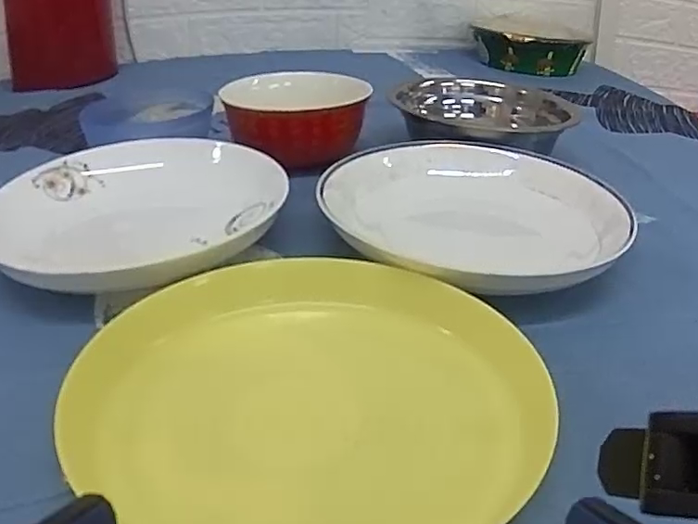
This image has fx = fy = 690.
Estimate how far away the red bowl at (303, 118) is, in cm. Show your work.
Actual size ≈ 9.0 cm
Opposite edges: (228, 120), (362, 120)
Apparent size = 362 - 228 = 134 px
Depth = focal length · actual size / apparent size = 690 · 9.0 / 134 = 46.3 cm
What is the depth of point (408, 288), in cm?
31.1
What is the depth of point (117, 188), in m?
0.421
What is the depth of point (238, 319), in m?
0.312
